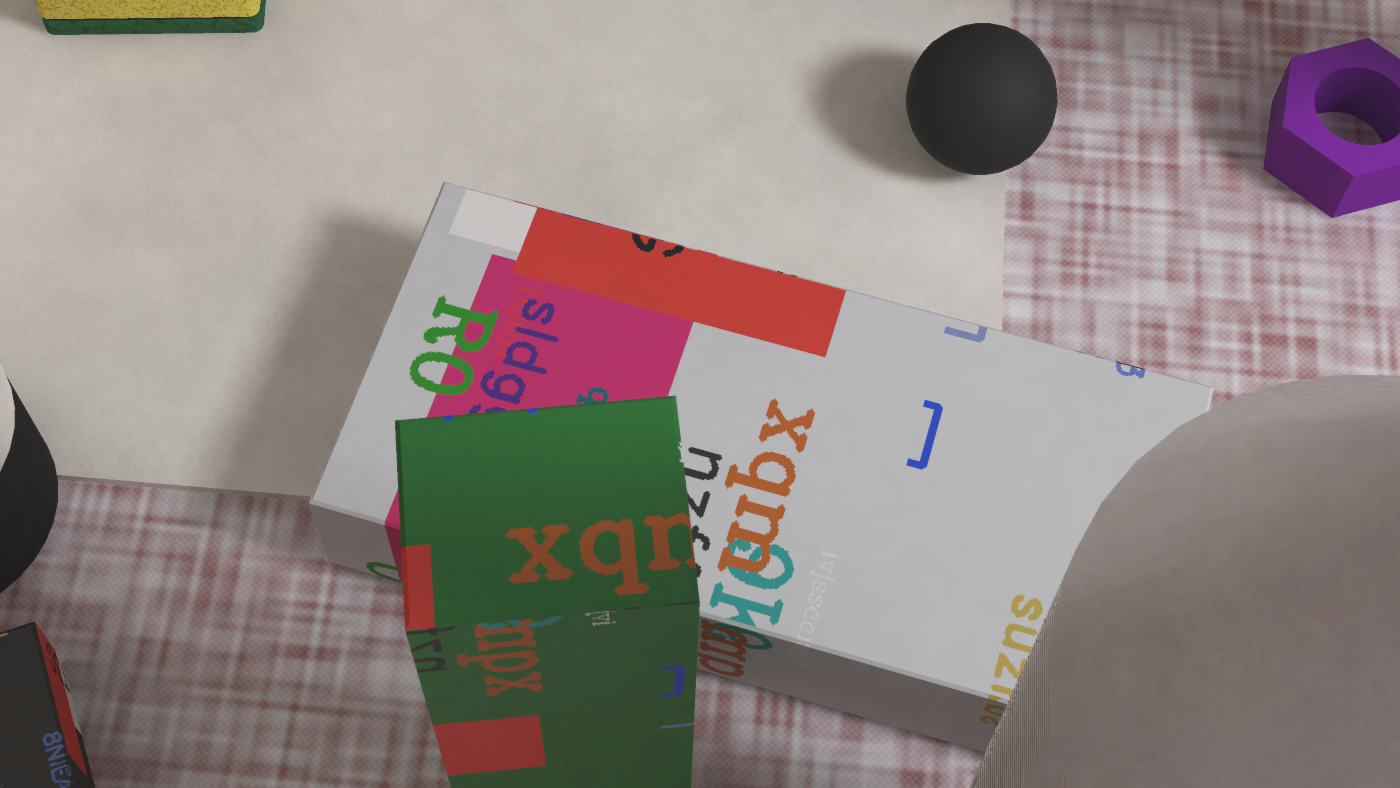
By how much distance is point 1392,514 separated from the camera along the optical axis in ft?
0.711

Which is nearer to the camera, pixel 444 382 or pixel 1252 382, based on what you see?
pixel 444 382

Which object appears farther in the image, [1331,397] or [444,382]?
[444,382]

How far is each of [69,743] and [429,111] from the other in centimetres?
19.3

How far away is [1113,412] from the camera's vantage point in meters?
0.495

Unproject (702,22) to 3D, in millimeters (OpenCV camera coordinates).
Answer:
(1, -101, 587)

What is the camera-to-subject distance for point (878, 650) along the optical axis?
0.467 m

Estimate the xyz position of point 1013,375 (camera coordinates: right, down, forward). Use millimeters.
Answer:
(73, -4, 499)

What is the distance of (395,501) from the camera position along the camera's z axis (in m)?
0.481

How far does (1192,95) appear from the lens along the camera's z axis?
0.582 meters

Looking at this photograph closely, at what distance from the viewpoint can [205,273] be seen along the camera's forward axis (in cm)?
54.8

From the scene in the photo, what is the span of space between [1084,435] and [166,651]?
21.9cm

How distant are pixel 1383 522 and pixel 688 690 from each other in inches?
6.05

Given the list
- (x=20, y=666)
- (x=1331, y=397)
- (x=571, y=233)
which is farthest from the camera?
(x=571, y=233)

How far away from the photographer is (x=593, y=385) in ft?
1.625

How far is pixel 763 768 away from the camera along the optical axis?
1.622 feet
